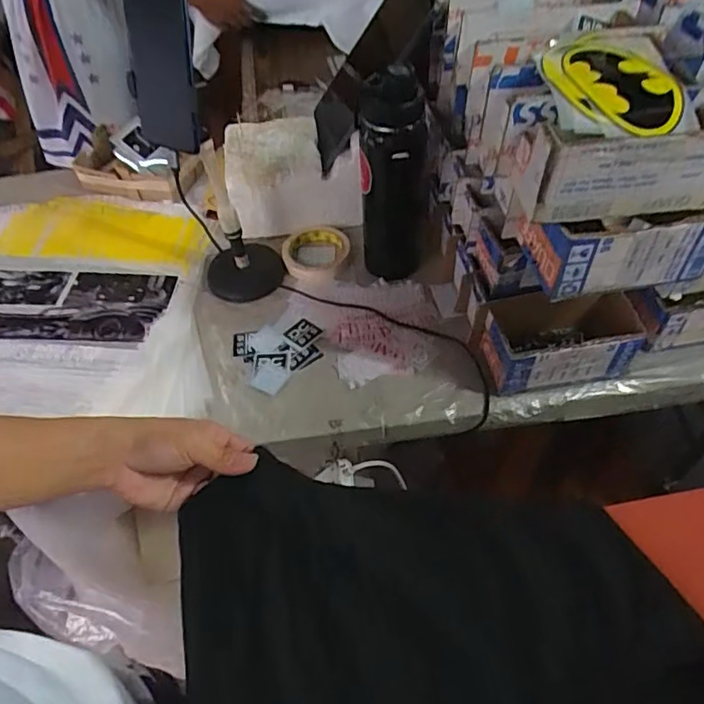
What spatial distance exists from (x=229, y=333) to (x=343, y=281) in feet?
0.563

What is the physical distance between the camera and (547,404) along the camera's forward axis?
0.652 meters

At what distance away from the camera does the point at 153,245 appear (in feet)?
2.835

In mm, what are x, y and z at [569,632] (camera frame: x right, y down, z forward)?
(152, 196, 391)

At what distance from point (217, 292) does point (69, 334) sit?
0.655 feet

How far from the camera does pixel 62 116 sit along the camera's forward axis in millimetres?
1481

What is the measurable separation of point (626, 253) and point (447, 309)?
28.3cm

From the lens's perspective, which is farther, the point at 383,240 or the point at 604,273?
the point at 383,240

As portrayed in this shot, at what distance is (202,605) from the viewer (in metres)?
0.447

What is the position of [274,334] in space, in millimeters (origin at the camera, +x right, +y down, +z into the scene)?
(-102, -23, 733)

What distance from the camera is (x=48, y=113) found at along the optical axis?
147.2 cm

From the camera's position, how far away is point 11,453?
405mm

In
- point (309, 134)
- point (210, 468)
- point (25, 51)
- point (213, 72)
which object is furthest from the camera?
point (213, 72)

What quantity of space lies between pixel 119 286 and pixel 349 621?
0.585 metres

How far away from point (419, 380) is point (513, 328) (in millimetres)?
131

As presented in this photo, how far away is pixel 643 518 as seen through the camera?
0.421 m

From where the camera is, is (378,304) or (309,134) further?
(309,134)

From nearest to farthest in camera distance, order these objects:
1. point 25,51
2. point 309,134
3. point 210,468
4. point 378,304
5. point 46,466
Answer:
point 46,466 → point 210,468 → point 378,304 → point 309,134 → point 25,51

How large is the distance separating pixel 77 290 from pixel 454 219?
53.7 centimetres

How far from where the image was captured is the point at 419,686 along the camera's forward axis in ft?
1.345

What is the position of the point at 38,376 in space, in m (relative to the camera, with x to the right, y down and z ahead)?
(-0.392, 0.031, 0.700)

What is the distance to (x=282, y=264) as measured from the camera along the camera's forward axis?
840 millimetres

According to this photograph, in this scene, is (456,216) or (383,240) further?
(383,240)
